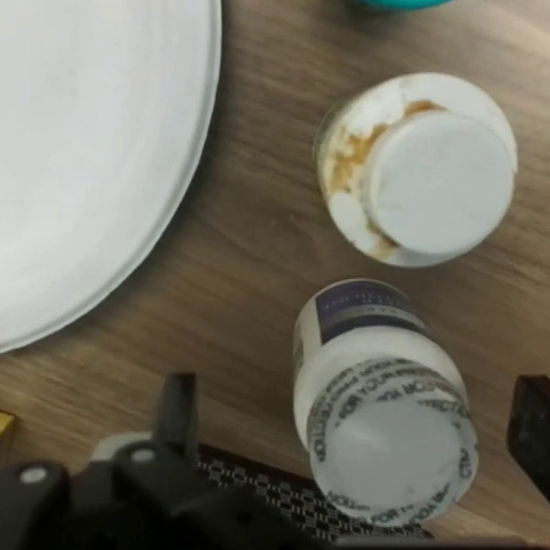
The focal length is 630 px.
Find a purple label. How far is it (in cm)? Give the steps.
Location: (359, 303)
Edges: (318, 312), (412, 308)
Apparent size = √((412 − 318)² + (312 − 308)²) = 94 px
Real size ≈ 2.8 cm
Distance = focal length × real size / apparent size = 630 × 2.8 / 94 = 18.8 cm
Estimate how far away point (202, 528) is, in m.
0.090
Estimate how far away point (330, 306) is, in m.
0.196
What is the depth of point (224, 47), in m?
0.203
